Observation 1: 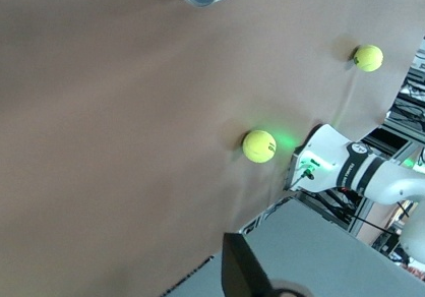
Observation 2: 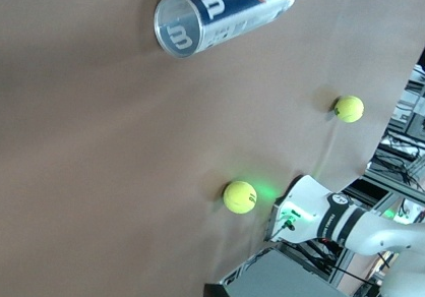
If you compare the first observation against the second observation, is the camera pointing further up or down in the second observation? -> up
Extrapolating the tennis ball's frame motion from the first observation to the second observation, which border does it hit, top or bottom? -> bottom
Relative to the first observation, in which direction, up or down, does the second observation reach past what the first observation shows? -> up
